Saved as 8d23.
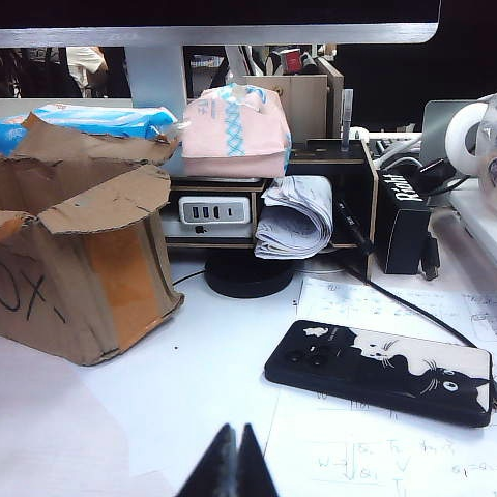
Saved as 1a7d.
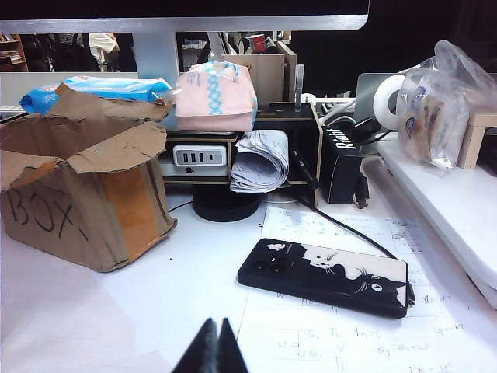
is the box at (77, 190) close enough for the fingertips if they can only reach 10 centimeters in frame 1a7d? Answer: No
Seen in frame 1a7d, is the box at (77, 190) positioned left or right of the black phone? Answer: Left
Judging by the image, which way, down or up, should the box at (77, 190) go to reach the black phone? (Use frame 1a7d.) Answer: Down
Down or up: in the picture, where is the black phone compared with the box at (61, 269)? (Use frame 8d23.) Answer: Down
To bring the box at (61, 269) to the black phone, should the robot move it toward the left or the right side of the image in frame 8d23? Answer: Right
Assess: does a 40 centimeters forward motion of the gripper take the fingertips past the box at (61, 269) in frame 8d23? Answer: Yes
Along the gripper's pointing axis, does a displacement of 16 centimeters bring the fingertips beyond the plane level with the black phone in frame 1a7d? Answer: No
